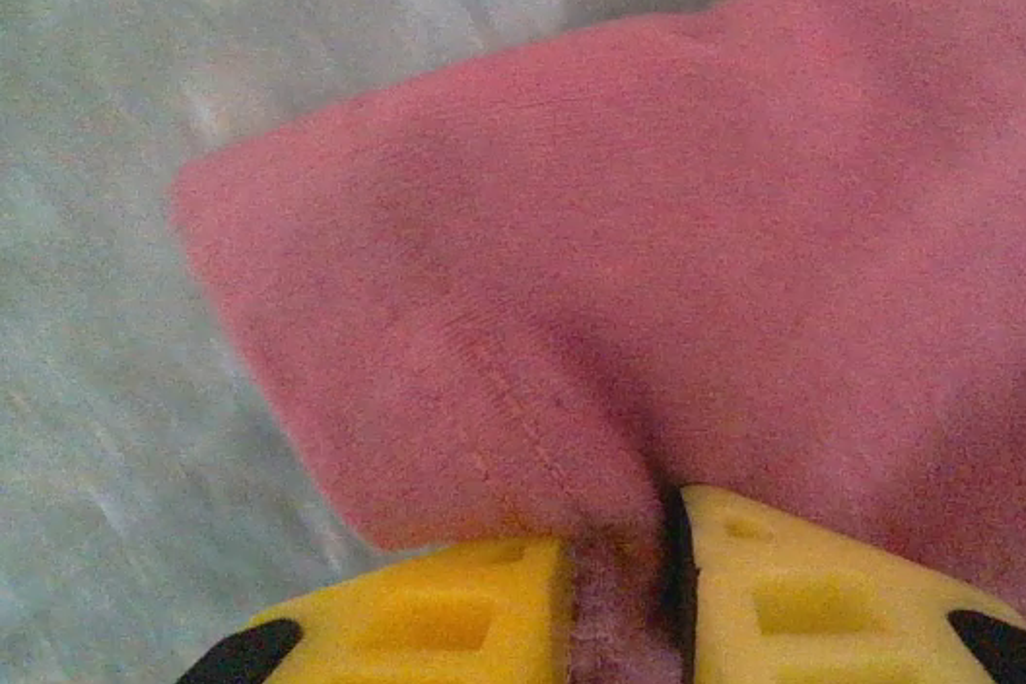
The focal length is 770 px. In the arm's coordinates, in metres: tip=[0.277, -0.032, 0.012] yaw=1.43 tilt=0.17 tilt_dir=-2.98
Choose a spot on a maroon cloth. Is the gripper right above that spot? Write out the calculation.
Maroon cloth: pixel (865, 245)
Going straight down, the gripper lands at: (622, 529)
Gap right in the picture ≈ 0.027 m
Gap up in the picture ≈ 0.036 m
Picture right, in the arm's axes = (cos(yaw), sin(yaw)) = (cos(1.43), sin(1.43)) = (0.140, 0.990)
Picture up, in the arm's axes = (-sin(yaw), cos(yaw)) = (-0.990, 0.140)
Move = gap right × picture right + gap up × picture up = 0.027 × (0.140, 0.990) + 0.036 × (-0.990, 0.140) = (-0.032, 0.032) m
Goal = tip + move = (0.277, -0.032) + (-0.032, 0.032) = (0.245, 0.000) m
Distance to move = √((-0.032)² + 0.032²) = 0.045 m
Lined up (within 0.02 m)? 0.045 ≥ 0.02, so no
